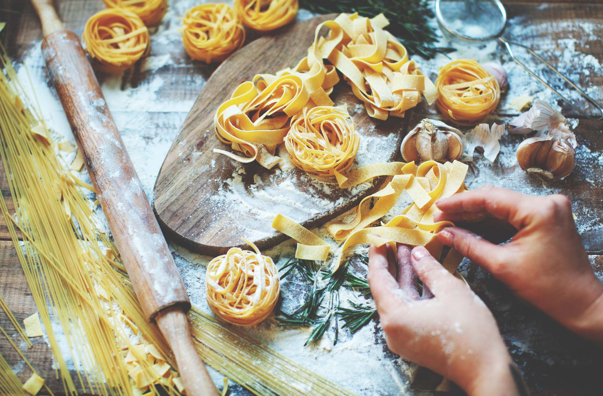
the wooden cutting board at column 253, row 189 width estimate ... 190 millimeters
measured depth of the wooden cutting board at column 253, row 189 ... 445 millimeters
